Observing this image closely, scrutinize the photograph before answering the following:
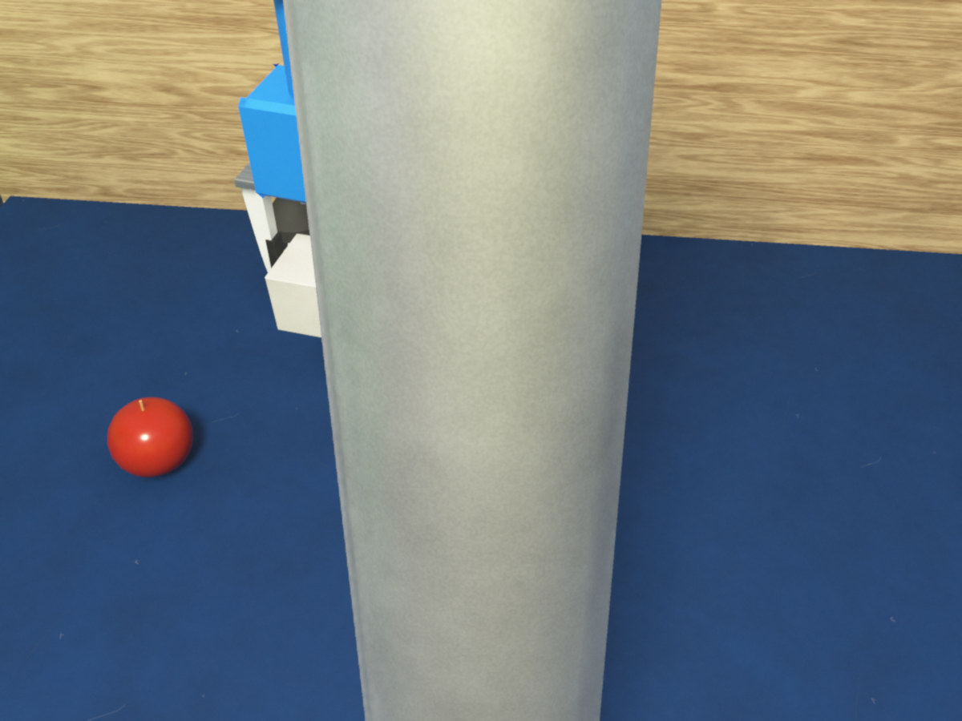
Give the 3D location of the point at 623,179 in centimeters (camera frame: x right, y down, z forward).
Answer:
(2.8, -3.5, 18.3)

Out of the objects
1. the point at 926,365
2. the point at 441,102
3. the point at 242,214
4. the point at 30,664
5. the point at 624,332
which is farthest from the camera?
the point at 242,214

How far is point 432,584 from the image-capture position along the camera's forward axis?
222mm

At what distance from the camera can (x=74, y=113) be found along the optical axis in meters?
1.089

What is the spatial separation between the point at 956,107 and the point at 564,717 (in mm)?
968

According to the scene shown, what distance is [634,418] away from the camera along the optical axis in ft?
2.925

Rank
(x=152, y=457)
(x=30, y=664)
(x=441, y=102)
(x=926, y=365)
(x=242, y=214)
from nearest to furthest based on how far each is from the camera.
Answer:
(x=441, y=102) → (x=30, y=664) → (x=152, y=457) → (x=926, y=365) → (x=242, y=214)

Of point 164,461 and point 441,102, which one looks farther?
point 164,461

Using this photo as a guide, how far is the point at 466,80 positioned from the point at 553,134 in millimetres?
19

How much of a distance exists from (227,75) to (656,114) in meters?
0.476

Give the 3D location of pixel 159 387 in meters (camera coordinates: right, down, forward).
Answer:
(-0.309, 0.026, 0.908)

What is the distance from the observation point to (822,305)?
1037mm

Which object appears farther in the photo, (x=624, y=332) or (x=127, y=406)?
(x=127, y=406)

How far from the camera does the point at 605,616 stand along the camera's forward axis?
0.257 metres

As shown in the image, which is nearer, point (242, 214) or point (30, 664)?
point (30, 664)

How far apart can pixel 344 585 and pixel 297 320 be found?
24.2cm

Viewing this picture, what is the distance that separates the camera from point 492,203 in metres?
0.170

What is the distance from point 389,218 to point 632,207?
5.0cm

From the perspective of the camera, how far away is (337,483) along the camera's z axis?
0.820m

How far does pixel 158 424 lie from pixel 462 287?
665 millimetres

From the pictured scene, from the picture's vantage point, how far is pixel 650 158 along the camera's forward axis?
107.2cm

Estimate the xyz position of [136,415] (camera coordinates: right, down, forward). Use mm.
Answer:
(-287, 46, 786)

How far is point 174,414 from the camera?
2.621ft
